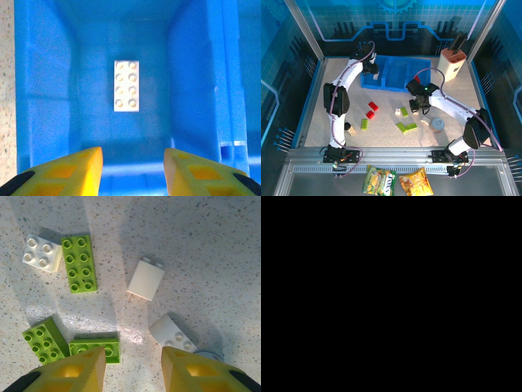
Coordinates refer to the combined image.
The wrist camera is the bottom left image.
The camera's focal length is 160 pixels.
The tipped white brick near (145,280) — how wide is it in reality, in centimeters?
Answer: 3.1cm
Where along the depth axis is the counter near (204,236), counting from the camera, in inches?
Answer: 7.3in
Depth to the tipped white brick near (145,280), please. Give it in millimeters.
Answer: 180mm
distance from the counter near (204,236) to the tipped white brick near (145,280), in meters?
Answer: 0.086m
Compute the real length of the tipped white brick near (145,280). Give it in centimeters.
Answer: 4.5cm
